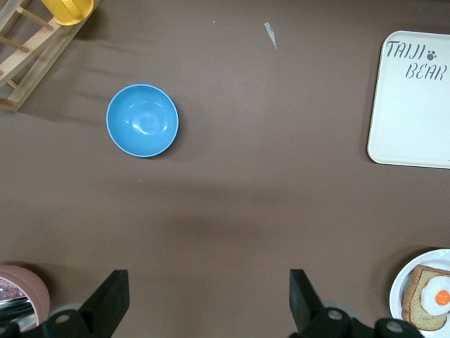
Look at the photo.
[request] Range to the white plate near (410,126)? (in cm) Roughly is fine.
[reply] Approx. 57 cm
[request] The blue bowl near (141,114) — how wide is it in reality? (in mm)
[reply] Approx. 133 mm
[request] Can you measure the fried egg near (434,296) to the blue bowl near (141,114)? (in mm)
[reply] Approx. 730 mm
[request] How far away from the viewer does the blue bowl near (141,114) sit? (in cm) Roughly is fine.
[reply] Approx. 54 cm
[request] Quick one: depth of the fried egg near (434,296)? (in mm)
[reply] Approx. 586 mm
